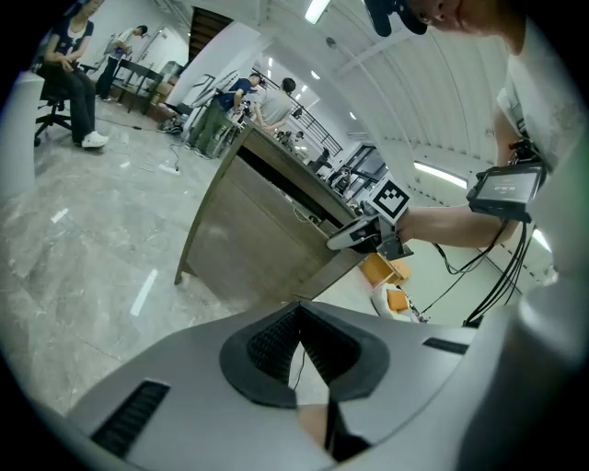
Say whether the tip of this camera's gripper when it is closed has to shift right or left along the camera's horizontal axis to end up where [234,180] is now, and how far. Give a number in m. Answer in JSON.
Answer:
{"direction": "left", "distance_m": 0.179}

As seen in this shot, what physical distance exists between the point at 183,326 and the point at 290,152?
79.8cm

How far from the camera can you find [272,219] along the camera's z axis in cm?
35.2

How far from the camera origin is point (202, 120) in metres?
1.645

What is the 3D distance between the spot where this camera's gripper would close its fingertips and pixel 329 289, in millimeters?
1603

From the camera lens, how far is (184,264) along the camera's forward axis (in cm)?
48.5

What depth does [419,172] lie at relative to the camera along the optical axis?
2.666m

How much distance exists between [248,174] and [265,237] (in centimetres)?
17.5

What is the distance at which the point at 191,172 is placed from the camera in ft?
4.426

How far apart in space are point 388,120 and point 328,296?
11.724 ft

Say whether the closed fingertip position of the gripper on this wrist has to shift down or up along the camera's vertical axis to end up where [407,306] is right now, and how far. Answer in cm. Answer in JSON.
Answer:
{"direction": "down", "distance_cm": 137.0}

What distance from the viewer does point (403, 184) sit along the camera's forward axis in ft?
12.197

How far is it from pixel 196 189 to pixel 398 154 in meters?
4.198

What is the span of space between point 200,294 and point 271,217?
2.034 ft

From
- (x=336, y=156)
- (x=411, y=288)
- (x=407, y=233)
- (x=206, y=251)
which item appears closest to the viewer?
(x=407, y=233)

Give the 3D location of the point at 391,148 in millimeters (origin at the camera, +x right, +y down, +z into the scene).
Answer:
(2374, -2140, 2790)

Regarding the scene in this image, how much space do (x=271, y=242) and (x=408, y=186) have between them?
5246mm

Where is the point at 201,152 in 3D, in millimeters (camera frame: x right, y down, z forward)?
(-1635, -1381, 1891)

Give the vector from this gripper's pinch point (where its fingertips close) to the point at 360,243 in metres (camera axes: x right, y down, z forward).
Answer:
(0.135, -0.031, 0.190)

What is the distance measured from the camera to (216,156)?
2.241 metres

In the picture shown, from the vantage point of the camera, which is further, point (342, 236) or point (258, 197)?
point (258, 197)

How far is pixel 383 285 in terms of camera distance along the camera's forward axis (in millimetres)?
2382

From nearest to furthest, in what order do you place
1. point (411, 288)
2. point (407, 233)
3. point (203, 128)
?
point (407, 233), point (203, 128), point (411, 288)

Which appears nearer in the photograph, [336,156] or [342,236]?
[342,236]

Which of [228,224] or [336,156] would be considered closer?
[228,224]

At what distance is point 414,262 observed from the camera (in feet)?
9.792

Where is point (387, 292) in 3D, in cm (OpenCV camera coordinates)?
(170.9, 113.1, 224.0)
